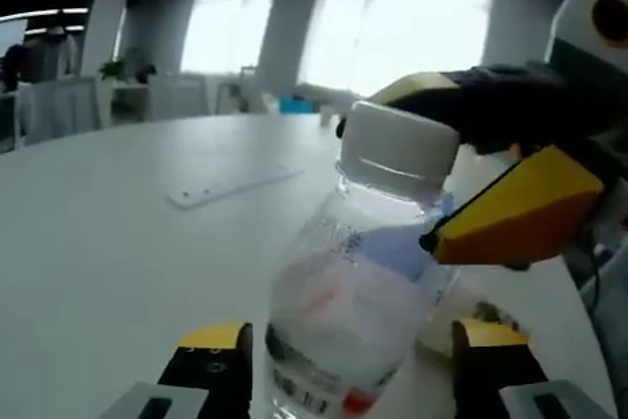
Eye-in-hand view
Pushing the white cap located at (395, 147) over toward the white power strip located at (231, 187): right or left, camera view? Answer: Left.
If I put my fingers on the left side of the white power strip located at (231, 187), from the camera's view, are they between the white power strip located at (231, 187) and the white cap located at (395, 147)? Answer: No.
